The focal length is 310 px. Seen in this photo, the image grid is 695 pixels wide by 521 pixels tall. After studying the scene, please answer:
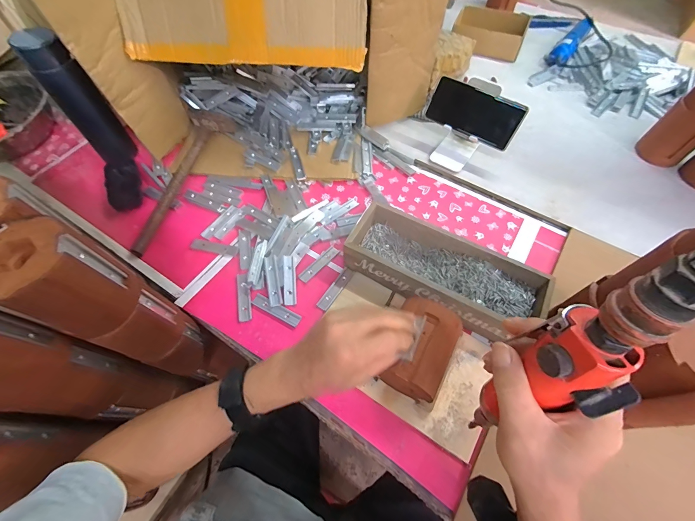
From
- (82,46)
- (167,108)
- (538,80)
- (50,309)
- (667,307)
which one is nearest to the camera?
(667,307)

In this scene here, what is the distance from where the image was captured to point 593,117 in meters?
0.674

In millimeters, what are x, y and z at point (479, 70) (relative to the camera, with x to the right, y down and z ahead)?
(323, -465, 755)

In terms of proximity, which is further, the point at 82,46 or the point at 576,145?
the point at 576,145

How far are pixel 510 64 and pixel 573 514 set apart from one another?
0.904 m

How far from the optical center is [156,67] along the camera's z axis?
1.785 ft

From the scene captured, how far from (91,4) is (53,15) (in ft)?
0.199

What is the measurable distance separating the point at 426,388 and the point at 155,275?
456 mm

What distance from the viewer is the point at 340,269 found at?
1.616 ft

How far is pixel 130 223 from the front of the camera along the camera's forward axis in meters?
0.544

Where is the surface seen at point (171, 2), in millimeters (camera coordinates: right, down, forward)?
(-279, -410, 490)

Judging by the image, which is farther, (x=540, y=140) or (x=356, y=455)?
(x=356, y=455)

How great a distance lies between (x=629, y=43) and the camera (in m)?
0.782

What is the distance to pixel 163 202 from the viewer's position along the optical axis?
533 mm

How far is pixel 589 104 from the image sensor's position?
69.4 cm

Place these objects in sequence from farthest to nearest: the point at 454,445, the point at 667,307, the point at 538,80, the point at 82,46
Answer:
1. the point at 538,80
2. the point at 82,46
3. the point at 454,445
4. the point at 667,307

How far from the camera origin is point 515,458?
7.97 inches

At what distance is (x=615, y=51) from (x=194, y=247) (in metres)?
1.072

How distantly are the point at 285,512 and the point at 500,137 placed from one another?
67.8 centimetres

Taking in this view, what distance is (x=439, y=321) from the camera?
0.362m

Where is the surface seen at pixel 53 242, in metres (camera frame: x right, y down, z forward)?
(-0.237, -0.015, 0.249)

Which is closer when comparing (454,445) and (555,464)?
(555,464)

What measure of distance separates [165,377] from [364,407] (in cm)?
27.5
